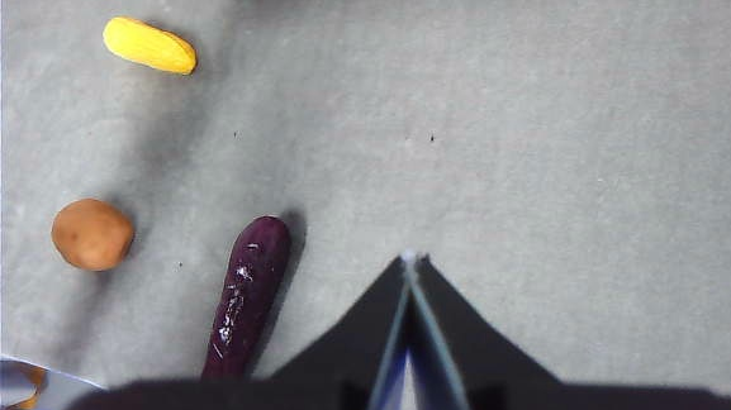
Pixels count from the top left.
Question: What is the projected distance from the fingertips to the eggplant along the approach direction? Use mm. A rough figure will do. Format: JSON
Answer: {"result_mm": 279}

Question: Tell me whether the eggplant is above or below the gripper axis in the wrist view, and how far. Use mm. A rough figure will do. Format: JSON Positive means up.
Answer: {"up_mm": -197}

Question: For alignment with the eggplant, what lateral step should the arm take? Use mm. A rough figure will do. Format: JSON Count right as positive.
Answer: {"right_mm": -139}

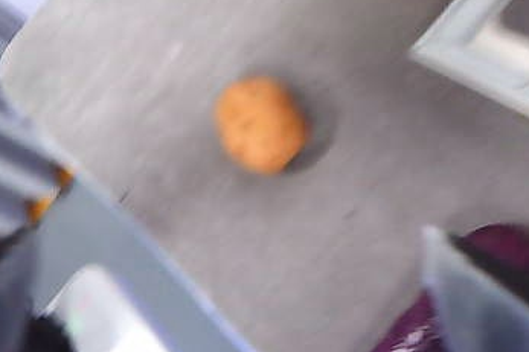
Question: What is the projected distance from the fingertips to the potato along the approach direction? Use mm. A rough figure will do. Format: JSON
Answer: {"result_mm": 359}

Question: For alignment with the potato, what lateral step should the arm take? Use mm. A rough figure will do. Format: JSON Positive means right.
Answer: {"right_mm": 15}

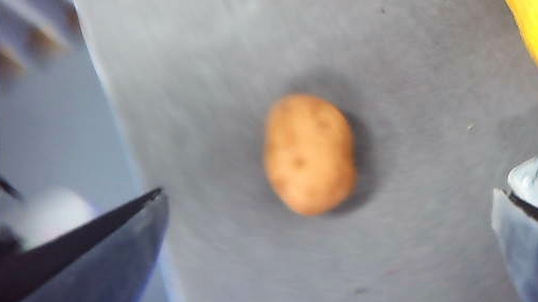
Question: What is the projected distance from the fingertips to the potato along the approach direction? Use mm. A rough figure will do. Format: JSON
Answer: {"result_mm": 167}

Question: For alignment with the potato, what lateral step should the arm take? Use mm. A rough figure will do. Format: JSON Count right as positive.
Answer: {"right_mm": -20}

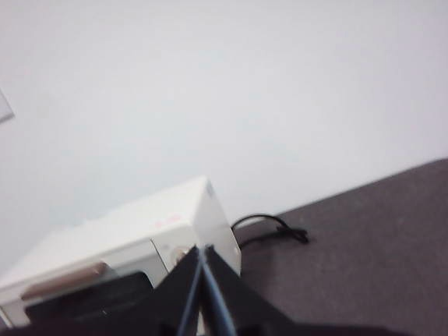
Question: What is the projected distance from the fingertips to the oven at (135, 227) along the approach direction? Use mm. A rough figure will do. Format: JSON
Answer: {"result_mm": 370}

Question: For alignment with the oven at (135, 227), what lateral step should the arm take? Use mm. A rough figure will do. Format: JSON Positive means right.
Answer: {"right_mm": -106}

